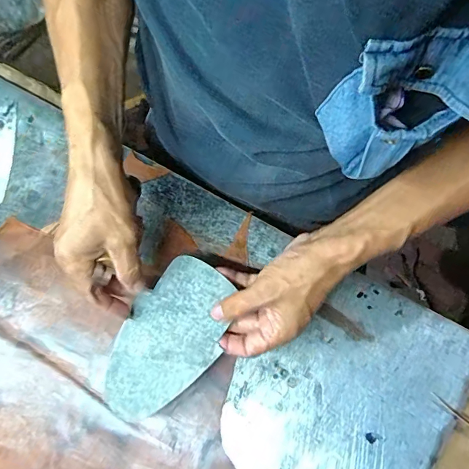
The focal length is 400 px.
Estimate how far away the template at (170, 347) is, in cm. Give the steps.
Edges: (226, 277), (105, 402)
True size: about 16.0 cm
Size in the image = sqrt((226 - 105)^2 + (402 - 277)^2) = 174 px
Distance = focal length * true size / size in the image = 400 * 16.0 / 174 = 36.8 cm
